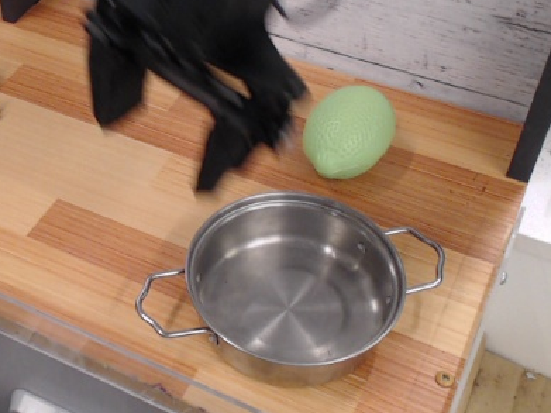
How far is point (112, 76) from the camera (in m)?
0.358
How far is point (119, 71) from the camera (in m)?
0.360
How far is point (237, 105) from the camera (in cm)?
32.7
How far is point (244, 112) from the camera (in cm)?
32.5
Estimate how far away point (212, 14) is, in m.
0.307
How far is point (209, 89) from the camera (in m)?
0.336
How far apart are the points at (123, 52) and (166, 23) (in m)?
0.033
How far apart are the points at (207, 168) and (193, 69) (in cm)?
4.0
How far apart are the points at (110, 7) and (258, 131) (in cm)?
8.0
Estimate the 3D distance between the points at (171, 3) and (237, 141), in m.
0.058
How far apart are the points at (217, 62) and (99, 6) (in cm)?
6.5
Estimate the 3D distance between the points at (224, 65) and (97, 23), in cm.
6.1
